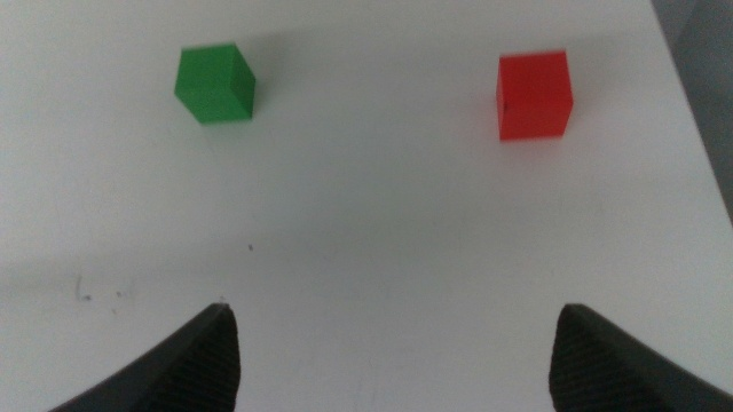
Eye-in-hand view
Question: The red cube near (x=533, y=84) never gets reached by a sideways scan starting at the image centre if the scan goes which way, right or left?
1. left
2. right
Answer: 1. left

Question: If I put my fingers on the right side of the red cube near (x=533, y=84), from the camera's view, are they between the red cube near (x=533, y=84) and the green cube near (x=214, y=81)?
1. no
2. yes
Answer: 1. no

